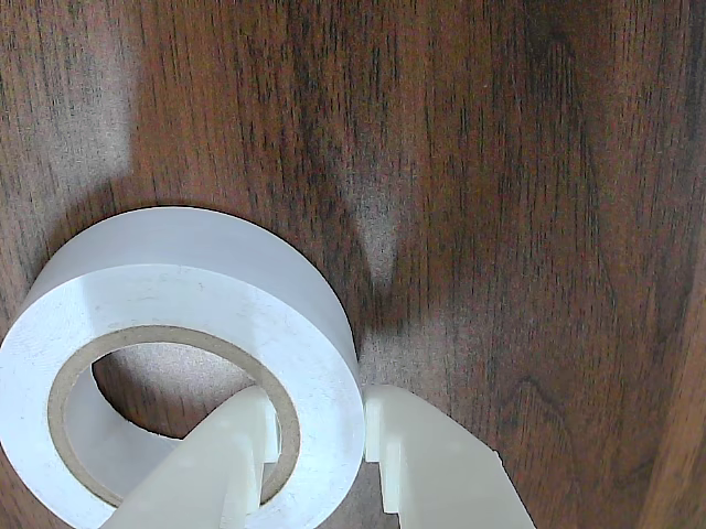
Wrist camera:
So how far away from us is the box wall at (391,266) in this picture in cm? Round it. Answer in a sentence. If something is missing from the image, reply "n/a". n/a
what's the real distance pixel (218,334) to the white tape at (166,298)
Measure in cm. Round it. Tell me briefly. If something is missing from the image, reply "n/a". 2 centimetres
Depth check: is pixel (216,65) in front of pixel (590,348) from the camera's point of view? yes
